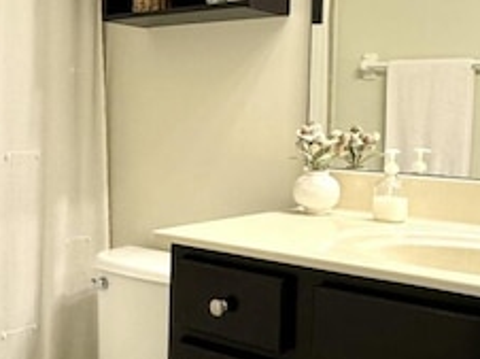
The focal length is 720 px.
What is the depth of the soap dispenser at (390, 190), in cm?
158.5
